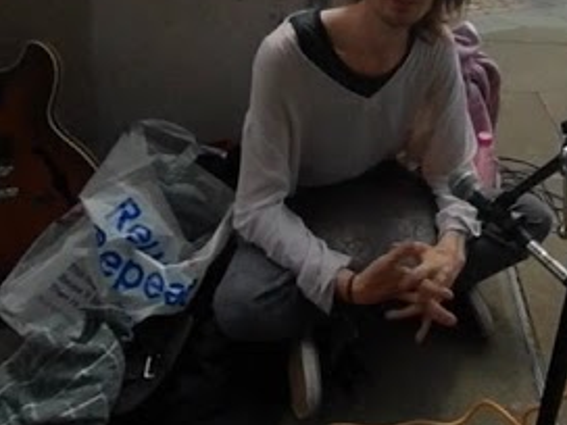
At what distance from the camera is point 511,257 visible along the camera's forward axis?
1.93m

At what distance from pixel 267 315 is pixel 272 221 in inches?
10.2

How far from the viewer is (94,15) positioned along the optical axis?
95.0 inches

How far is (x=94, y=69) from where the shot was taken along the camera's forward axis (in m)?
2.53

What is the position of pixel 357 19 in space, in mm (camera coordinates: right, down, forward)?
(220, -575, 1716)

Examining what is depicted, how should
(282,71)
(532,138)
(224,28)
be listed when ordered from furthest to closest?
(532,138), (224,28), (282,71)

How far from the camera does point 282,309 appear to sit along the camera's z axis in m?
1.78

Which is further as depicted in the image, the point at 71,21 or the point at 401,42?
the point at 71,21

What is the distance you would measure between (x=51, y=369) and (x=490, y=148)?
5.76 ft

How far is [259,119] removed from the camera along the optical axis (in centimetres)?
177

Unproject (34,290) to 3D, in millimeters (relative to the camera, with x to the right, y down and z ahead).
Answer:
(-766, 224, 2091)

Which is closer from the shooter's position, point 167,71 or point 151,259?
point 151,259

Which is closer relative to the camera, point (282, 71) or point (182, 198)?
point (282, 71)

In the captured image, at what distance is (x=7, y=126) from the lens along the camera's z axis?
2239 millimetres

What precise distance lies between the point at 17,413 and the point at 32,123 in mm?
983

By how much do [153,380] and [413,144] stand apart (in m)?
1.08

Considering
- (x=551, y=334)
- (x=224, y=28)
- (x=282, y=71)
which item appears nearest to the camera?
(x=282, y=71)

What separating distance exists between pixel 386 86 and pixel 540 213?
653 mm

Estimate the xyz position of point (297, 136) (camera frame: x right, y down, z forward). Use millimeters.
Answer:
(46, -235, 1824)

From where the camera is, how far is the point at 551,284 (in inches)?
88.7

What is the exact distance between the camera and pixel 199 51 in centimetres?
262

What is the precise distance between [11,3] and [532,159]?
8.09ft

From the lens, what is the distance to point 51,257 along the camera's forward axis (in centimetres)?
211
